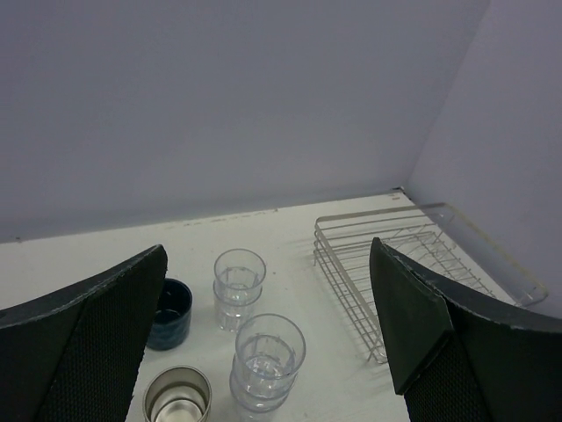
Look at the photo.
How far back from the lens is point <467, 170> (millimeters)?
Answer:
It's about 934 mm away.
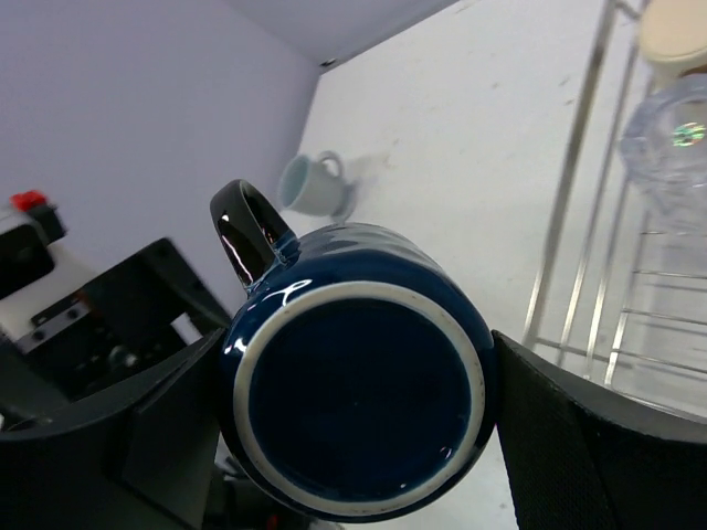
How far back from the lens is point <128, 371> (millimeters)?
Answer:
It's about 250 mm away.
